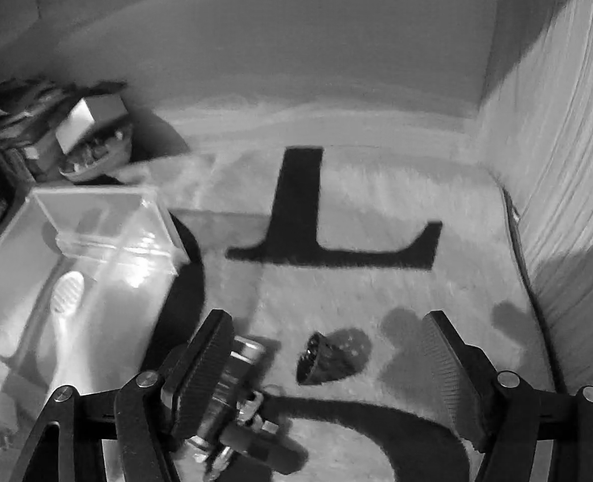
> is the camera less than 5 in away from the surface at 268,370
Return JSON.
{"value": false}
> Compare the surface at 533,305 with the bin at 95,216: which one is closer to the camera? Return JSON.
{"value": "surface at 533,305"}
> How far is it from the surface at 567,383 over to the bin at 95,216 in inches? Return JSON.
{"value_in": 14.9}
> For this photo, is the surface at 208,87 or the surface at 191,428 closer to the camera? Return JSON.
{"value": "surface at 191,428"}
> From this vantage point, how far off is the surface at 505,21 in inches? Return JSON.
{"value_in": 7.7}
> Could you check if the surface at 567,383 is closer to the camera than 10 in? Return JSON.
{"value": true}
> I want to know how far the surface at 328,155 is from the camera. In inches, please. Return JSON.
{"value_in": 12.5}
